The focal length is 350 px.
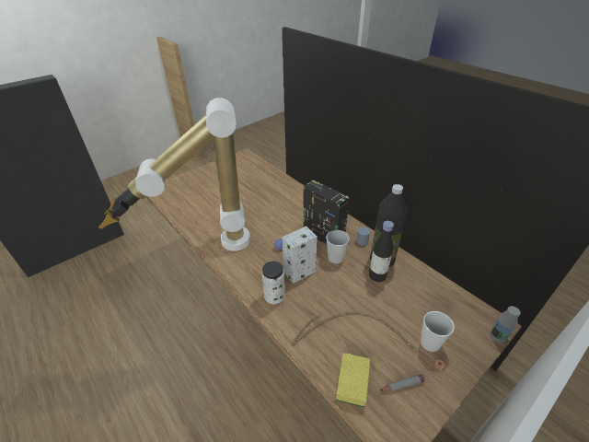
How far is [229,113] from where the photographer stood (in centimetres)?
97.5

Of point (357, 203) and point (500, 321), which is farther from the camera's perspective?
point (357, 203)

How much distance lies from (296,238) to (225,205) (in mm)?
275

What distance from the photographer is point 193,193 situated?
62.18 inches

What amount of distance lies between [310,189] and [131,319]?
1.223 meters

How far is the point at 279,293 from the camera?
1.084 m

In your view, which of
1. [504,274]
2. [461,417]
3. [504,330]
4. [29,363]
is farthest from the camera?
[29,363]

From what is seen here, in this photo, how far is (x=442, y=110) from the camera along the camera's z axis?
1.241 metres

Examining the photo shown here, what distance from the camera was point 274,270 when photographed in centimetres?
104.7

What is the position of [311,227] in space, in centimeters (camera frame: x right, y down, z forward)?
(6.4, 2.6, 133.2)

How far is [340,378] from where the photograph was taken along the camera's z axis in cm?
89.7

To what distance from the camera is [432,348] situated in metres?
0.977

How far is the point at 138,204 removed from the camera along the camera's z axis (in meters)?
2.535

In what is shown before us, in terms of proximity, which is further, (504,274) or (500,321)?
(504,274)

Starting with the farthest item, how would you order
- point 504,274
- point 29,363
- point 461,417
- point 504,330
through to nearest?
1. point 29,363
2. point 461,417
3. point 504,274
4. point 504,330

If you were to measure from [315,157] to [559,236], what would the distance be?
114.8cm

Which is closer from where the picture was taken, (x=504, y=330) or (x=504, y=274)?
(x=504, y=330)

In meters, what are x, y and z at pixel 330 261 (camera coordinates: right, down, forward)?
(0.129, 0.146, 1.255)

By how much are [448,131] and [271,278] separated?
2.683 ft

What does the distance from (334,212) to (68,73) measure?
216.8 cm

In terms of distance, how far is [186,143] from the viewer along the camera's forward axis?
1.026 meters

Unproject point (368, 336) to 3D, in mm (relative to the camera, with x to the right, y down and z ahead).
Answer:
(216, 336, 1028)

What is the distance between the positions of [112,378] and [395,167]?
155.1 cm
